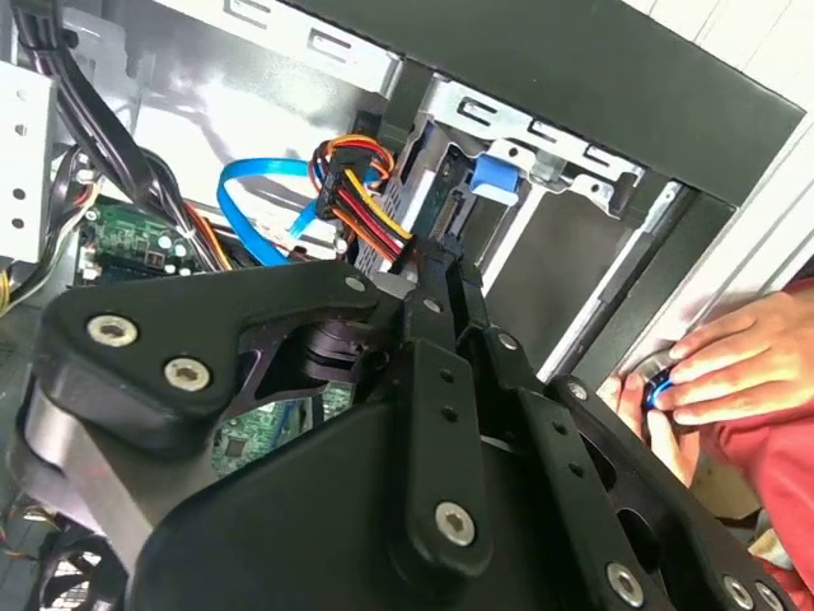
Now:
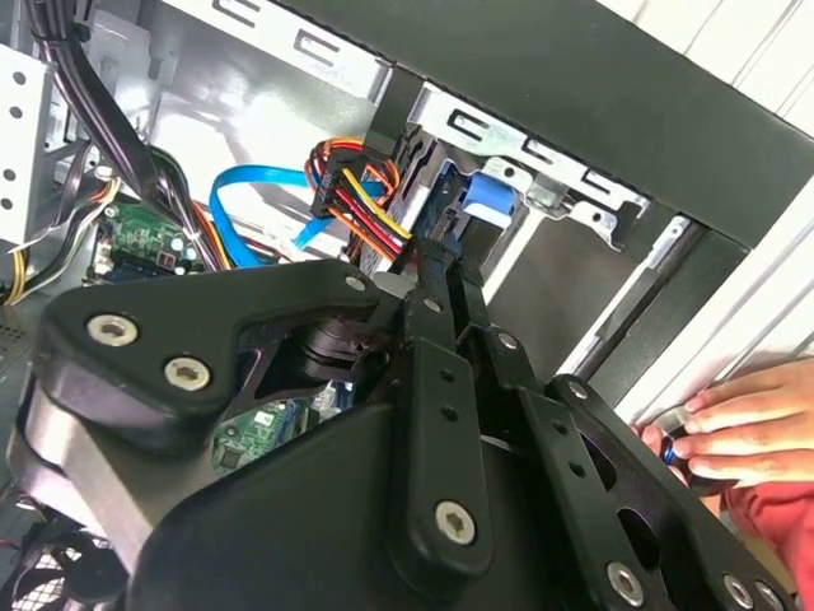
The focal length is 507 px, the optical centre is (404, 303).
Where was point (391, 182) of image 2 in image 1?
[384, 167]
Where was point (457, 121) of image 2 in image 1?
[466, 108]
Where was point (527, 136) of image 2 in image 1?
[532, 118]
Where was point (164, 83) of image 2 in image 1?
[144, 80]
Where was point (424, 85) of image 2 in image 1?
[433, 76]
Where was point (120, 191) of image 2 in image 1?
[100, 194]
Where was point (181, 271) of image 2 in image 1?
[171, 269]
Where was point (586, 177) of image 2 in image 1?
[587, 152]
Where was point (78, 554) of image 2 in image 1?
[96, 557]
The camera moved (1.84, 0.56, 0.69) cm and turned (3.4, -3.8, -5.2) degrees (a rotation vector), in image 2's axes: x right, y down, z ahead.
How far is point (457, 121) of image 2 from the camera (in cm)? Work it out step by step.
In image 1: (466, 108)
Lens distortion: small
Corrected for the turn = (466, 108) rotated by (-3.4, 3.8, 5.2) degrees = (515, 148)
Shift in x = 515 - 457 = 58 px
Pixels from centre = 515 - 404 = 111 px
Depth = (focal length × move right - pixels from centre × move ahead) / shift = (507 × 1.84 - 111 × 0.69) / 58 = (932.88 - 76.59) / 58 = 856.29 / 58 = 14.8 cm
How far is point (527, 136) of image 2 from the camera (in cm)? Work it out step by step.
In image 1: (532, 118)
Lens distortion: small
Corrected for the turn = (532, 118) rotated by (-3.4, 3.8, 5.2) degrees = (581, 162)
Shift in x = 581 - 527 = 54 px
Pixels from centre = 581 - 404 = 177 px
Depth = (focal length × move right - pixels from centre × move ahead) / shift = (507 × 1.84 - 177 × 0.69) / 54 = (932.88 - 122.13) / 54 = 810.75 / 54 = 15.0 cm
